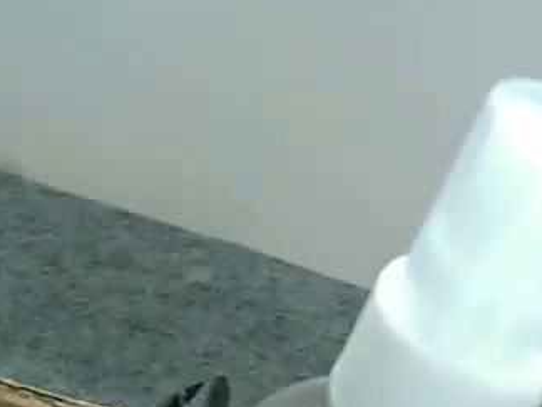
Input: How far into the scene is the pale wall located at (89,17), counting from the camera?
Output: The pale wall located at (89,17) sits about 29.2 cm away.
Input: Estimate, in the real 3D scene, the distance from the spot at pixel (208,41) to the spot at pixel (266,30).
Output: 2.3 cm or so.
Input: Guess how far the spot at pixel (208,41) is from the lens.
Output: It's 28.5 cm away.
Input: Depth of the spot at pixel (266,30) from the viewer?
Output: It's about 27.8 cm away.
